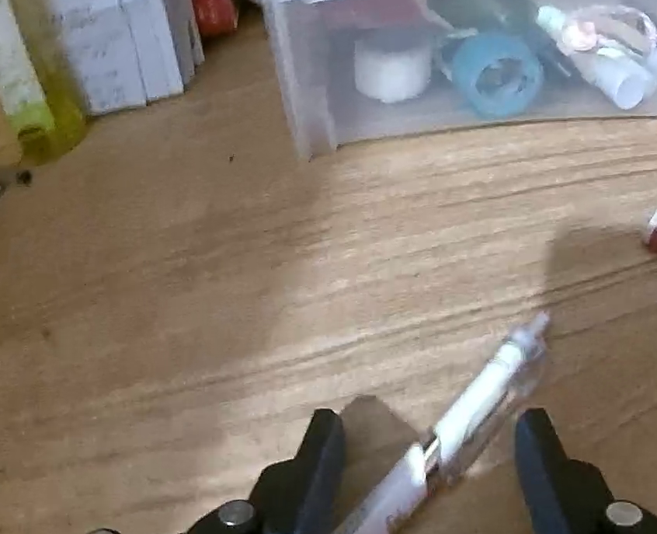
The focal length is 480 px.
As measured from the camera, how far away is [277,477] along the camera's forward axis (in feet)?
0.298

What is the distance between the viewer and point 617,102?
0.196 m

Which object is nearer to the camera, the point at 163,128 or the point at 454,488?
the point at 454,488

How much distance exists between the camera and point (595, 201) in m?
0.170

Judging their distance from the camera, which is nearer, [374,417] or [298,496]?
[298,496]

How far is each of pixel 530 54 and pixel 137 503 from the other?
0.221 metres

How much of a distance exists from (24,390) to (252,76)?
0.213 metres

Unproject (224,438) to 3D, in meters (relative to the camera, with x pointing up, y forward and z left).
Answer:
(-0.050, 0.134, 0.033)

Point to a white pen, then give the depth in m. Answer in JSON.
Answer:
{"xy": [485, 392], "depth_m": 0.120}

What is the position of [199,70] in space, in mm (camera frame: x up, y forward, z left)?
(133, 300, 93)

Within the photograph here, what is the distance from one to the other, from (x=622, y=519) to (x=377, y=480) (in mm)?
70

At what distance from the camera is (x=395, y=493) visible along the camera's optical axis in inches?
4.19

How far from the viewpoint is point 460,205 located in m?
0.179

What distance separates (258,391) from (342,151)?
0.116 m

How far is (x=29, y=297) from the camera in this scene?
0.191 metres

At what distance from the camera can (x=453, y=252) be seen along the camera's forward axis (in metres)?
0.164

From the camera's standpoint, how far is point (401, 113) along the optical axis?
0.652 ft
